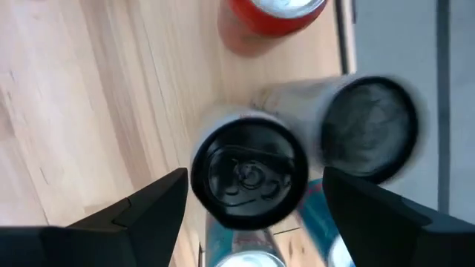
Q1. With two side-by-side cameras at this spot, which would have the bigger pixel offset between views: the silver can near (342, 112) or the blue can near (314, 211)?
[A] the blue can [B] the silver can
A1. [B]

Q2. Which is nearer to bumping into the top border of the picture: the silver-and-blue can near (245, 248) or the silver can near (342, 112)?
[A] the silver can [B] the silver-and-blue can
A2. [A]

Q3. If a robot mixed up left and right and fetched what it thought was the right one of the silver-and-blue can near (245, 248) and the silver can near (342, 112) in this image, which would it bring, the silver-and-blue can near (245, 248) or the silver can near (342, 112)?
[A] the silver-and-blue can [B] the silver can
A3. [A]

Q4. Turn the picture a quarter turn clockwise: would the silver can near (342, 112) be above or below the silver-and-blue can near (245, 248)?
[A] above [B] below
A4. [B]

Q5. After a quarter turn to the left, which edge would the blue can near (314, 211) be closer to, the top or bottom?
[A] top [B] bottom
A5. [A]

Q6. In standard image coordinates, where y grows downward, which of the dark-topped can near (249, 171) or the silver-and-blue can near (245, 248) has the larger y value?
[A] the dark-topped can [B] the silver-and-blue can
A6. [B]

